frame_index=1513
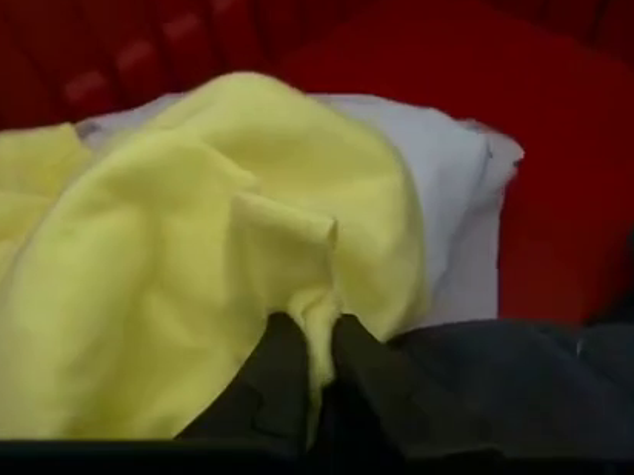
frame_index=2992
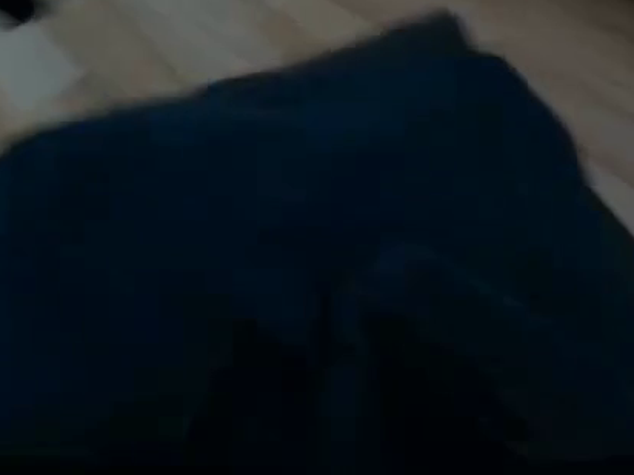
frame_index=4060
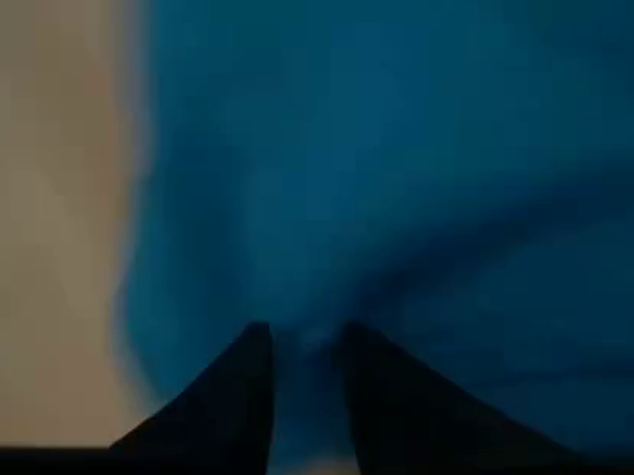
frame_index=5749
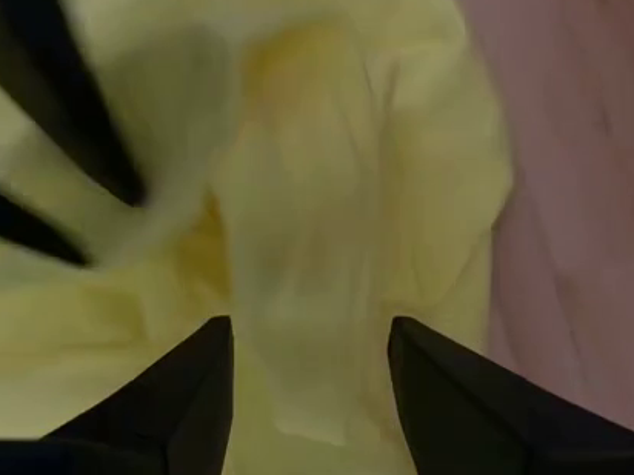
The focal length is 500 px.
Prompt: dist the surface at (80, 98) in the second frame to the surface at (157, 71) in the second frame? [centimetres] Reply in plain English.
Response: The Euclidean distance from the surface at (80, 98) in the second frame to the surface at (157, 71) in the second frame measures 4.4 centimeters.

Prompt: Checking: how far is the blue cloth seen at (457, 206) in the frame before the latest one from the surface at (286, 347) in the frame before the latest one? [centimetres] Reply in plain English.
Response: The distance from the blue cloth seen at (457, 206) in the frame before the latest one to the surface at (286, 347) in the frame before the latest one is 5.6 centimeters.

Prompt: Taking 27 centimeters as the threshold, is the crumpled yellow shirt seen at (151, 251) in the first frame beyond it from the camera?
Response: no

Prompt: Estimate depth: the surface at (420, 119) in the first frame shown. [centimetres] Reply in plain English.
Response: The image puts the surface at (420, 119) in the first frame shown at a depth of 20.7 centimeters.

